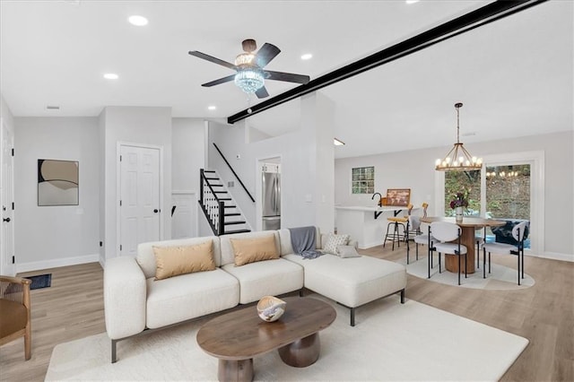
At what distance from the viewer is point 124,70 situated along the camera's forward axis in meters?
3.59

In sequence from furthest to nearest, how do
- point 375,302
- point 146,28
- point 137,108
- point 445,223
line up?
1. point 137,108
2. point 445,223
3. point 375,302
4. point 146,28

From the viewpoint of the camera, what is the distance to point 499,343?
8.66 ft

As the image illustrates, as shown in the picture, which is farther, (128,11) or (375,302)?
(375,302)

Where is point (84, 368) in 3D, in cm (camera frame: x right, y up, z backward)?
(-159, -140, -231)

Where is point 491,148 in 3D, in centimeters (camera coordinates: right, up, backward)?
(448, 93, -642)

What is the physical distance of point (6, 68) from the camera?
10.6ft

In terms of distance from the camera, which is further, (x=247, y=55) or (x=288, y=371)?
(x=247, y=55)

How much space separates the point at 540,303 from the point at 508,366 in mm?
1794

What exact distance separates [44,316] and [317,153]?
165 inches

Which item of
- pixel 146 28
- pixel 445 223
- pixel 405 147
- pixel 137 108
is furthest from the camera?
pixel 405 147

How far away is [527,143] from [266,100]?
5.33 m

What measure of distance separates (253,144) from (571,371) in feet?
19.6

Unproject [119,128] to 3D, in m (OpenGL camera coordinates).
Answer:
(-2.89, 1.08, -5.08)

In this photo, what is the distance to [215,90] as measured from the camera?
15.8 ft

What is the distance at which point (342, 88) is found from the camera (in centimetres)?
487

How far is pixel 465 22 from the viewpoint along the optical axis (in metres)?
2.96

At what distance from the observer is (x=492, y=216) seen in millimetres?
6520

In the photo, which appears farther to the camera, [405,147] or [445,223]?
[405,147]

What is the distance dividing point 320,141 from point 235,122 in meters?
2.88

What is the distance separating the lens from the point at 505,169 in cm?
633

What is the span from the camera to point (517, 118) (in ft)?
17.1

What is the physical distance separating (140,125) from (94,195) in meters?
1.68
